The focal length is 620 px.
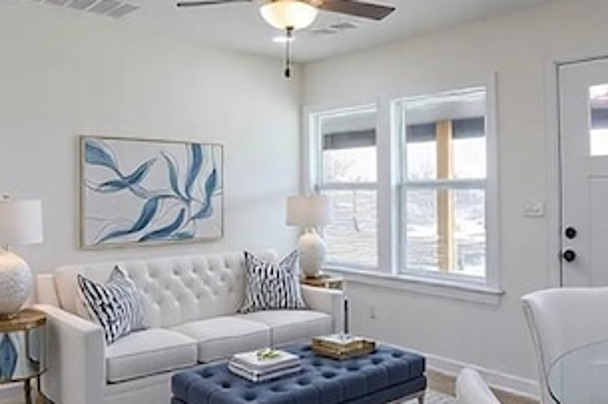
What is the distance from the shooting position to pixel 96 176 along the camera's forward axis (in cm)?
464

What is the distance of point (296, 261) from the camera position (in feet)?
16.1

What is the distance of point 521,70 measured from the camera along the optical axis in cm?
416

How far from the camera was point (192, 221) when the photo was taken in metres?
5.14

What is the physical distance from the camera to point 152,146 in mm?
4916

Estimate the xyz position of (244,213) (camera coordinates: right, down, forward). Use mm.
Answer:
(-505, 99, 5529)

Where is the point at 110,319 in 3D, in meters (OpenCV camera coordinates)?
(-1.14, 0.70, 3.88)

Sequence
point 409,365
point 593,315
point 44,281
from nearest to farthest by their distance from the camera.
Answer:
point 593,315
point 409,365
point 44,281

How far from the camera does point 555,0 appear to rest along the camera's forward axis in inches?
154

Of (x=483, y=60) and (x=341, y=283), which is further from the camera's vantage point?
(x=341, y=283)

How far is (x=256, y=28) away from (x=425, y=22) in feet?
4.20

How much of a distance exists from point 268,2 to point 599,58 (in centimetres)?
214

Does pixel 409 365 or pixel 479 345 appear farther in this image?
pixel 479 345

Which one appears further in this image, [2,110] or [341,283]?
[341,283]

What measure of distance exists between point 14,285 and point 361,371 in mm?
2075

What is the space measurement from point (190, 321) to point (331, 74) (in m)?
2.54

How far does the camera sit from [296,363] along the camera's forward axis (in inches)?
129

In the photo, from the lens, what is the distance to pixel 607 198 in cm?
372

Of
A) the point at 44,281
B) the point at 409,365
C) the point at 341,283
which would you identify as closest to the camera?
the point at 409,365

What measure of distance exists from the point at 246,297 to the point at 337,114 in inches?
76.8

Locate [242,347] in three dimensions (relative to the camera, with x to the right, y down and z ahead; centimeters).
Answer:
(-39, 94, 413)

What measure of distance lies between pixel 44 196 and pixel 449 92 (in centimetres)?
300

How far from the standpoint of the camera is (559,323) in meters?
2.52
